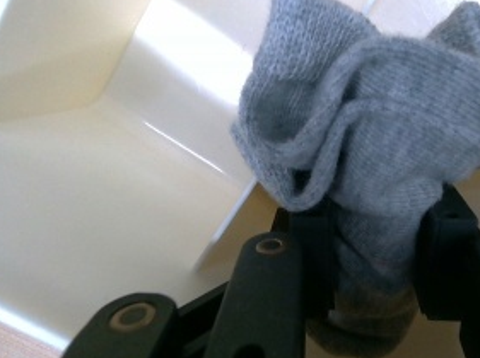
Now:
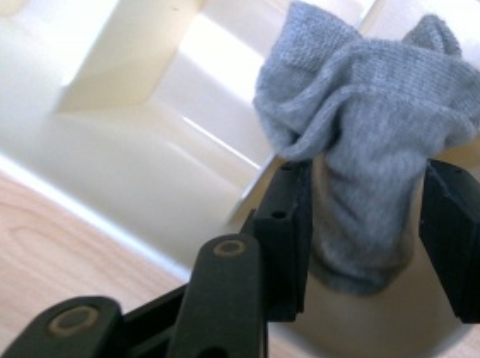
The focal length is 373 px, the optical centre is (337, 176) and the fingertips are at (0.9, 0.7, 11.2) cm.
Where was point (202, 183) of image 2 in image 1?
[167, 210]
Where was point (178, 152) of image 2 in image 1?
[137, 170]
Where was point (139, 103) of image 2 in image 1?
[84, 105]
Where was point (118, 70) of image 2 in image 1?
[45, 67]
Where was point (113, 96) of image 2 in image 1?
[43, 100]
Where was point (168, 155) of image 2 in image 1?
[122, 178]
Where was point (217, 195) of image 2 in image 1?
[185, 229]
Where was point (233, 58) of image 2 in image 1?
[205, 48]
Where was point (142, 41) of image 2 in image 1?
[77, 28]
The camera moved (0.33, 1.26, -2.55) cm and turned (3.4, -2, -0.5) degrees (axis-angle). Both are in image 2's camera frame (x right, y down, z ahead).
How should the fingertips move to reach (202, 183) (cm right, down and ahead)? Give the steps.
In image 1: (167, 210)
Lens distortion: small
Without the rotation = (167, 210) rotated by (-3.4, 2, 0.5) degrees = (181, 230)
Parallax in y = 230 − 183 = 47 px
Pixels from centre = 230 − 176 = 54 px
Depth = (focal length × move down − pixels from centre × move ahead) ÷ parallax = (373 × 1.26 − 54 × (-2.55)) ÷ 47 = (469.98 − (-137.7)) ÷ 47 = 607.68 ÷ 47 = 12.9 cm
Right of the camera = (x − centre x) × depth ÷ focal length = (202 − 337) × 12.9 ÷ 373 = -4.7 cm
Down from the camera = (y − centre y) × depth ÷ focal length = (183 − 176) × 12.9 ÷ 373 = 0.2 cm
Offset = (right, down, depth) − fingertips = (-4.7, 0.2, 12.9) − (0.9, 0.7, 11.2) = (-5.6, -0.5, 1.7) cm
Between the fingers? no
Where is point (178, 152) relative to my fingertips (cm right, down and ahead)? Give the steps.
In image 1: (137, 170)
Lens distortion: small
Without the rotation = (137, 170) rotated by (-3.4, 2, 0.5) degrees = (153, 190)
Parallax in y = 190 − 152 = 38 px
Pixels from centre = 190 − 176 = 14 px
Depth = (focal length × move down − pixels from centre × move ahead) ÷ parallax = (373 × 1.26 − 14 × (-2.55)) ÷ 38 = (469.98 − (-35.7)) ÷ 38 = 505.68 ÷ 38 = 13.3 cm
Right of the camera = (x − centre x) × depth ÷ focal length = (178 − 337) × 13.3 ÷ 373 = -5.7 cm
Down from the camera = (y − centre y) × depth ÷ focal length = (152 − 176) × 13.3 ÷ 373 = -0.9 cm
Offset = (right, down, depth) − fingertips = (-5.7, -0.9, 13.3) − (0.9, 0.7, 11.2) = (-6.6, -1.6, 2.1) cm
Between the fingers? no
